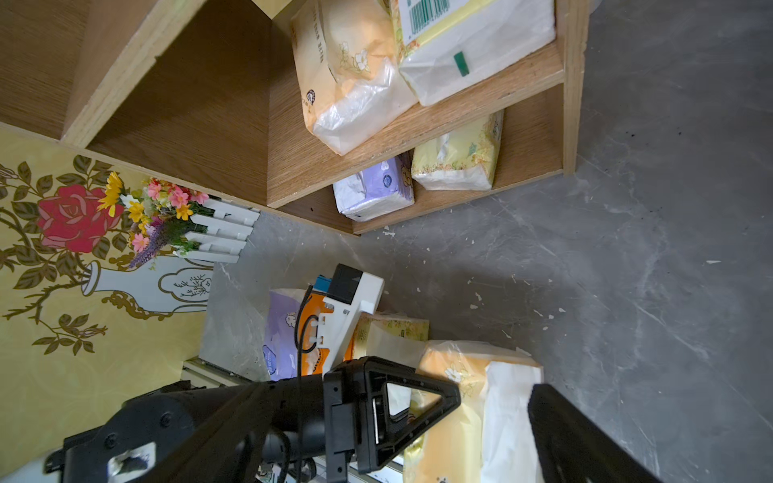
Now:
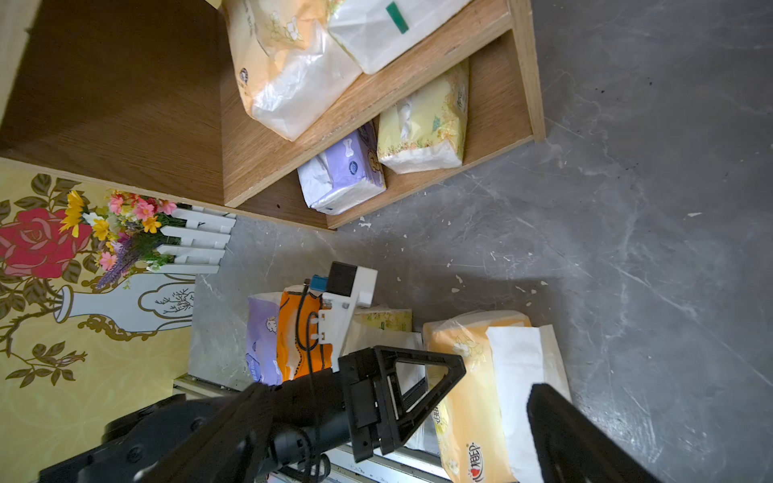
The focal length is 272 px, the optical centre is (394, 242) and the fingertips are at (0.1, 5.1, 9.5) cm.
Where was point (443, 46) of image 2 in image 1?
[498, 90]
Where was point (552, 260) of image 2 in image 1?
[571, 289]
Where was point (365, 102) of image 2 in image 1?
[417, 130]
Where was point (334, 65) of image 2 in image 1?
[395, 97]
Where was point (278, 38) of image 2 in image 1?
[347, 67]
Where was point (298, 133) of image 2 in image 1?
[349, 149]
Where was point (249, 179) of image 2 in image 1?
[294, 184]
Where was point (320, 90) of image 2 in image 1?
[378, 116]
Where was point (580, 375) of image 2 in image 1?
[590, 401]
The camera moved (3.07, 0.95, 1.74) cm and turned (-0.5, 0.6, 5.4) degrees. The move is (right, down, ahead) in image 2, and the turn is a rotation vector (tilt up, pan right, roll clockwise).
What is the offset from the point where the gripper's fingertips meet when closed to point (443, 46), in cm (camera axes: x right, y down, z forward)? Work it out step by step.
Match in image 1: (498, 90)
Lens distortion: small
Corrected for the turn = (498, 90) rotated by (0.5, -0.6, -5.4) degrees = (480, 78)
Shift in x = 480 - 443 = 37 px
Pixels from centre = 480 - 394 = 86 px
Depth = (focal length * move right - pixels from centre * move ahead) / shift = (272 * 3.07 - 86 * 1.74) / 37 = (835.04 - 149.64) / 37 = 685.4 / 37 = 18.5 cm
Right of the camera ≈ 3.3 cm
Down from the camera ≈ -12.5 cm
Offset = (right, down, depth) - fingertips = (3.3, -12.5, 18.5) - (0.1, 5.1, 9.5) = (3.2, -17.6, 9.0) cm
Between the fingers? no
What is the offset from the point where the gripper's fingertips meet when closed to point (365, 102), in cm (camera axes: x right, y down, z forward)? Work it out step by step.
Match in image 1: (417, 130)
Lens distortion: small
Corrected for the turn = (417, 130) rotated by (0.5, -0.6, -5.4) degrees = (403, 126)
Shift in x = 403 - 365 = 38 px
Pixels from centre = 403 - 394 = 9 px
Depth = (focal length * move right - pixels from centre * move ahead) / shift = (272 * 3.07 - 9 * 1.74) / 38 = (835.04 - 15.66) / 38 = 819.38 / 38 = 21.6 cm
Right of the camera ≈ -2.3 cm
Down from the camera ≈ -10.4 cm
Offset = (right, down, depth) - fingertips = (-2.3, -10.4, 21.6) - (0.1, 5.1, 9.5) = (-2.4, -15.5, 12.1) cm
Between the fingers? no
